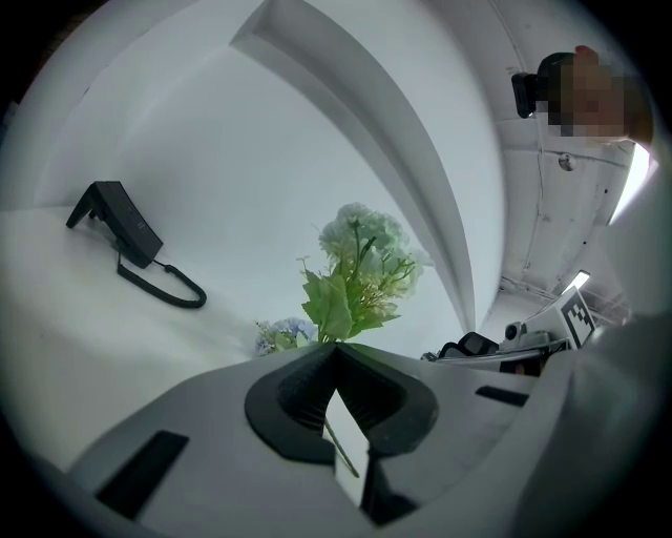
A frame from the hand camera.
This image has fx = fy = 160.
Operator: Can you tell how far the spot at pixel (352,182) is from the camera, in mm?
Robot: Somewhere near 480 mm.
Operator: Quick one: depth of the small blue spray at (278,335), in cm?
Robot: Around 25 cm.
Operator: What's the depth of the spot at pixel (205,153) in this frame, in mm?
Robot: Somewhere near 265 mm.
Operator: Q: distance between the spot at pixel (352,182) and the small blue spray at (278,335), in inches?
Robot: About 19 in.
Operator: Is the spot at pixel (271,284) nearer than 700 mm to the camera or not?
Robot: yes
